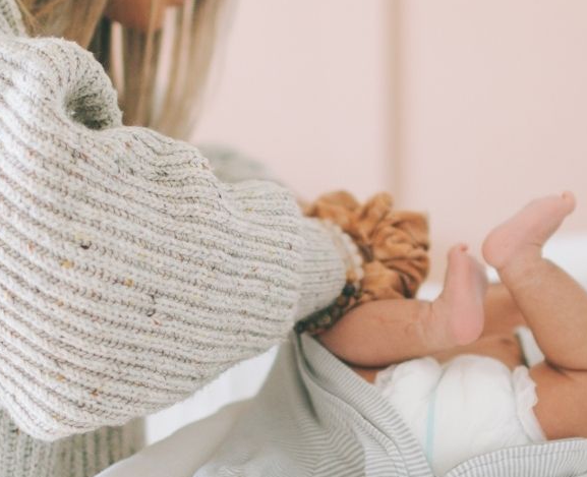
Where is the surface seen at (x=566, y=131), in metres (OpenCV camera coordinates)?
(0.52, -0.20, 2.52)

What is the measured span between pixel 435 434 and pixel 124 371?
0.20 meters

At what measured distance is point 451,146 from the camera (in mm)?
2632

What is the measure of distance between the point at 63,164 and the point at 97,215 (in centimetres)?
3

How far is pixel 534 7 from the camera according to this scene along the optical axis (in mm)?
2503

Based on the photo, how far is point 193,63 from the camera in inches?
44.2

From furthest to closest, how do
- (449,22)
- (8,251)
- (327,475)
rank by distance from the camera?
(449,22) > (327,475) > (8,251)

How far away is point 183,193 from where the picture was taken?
2.12 feet

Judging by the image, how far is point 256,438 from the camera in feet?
2.56

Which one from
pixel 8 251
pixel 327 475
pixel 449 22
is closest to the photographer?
pixel 8 251

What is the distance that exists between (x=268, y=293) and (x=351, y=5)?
201cm

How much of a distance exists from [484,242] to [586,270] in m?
0.39

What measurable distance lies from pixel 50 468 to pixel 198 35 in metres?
0.43

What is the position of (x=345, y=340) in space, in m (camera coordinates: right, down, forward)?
(0.03, 0.06, 0.79)

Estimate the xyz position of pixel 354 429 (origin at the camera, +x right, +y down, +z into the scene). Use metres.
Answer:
(0.03, 0.11, 0.74)

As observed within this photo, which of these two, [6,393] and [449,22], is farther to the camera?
[449,22]

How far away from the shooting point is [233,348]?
2.22 ft

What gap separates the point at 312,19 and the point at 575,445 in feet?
6.75

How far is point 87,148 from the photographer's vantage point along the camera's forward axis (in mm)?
599

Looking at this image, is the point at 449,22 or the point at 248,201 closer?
the point at 248,201

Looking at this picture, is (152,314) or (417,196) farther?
(417,196)

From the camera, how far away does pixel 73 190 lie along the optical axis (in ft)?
1.96

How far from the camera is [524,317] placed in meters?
0.79
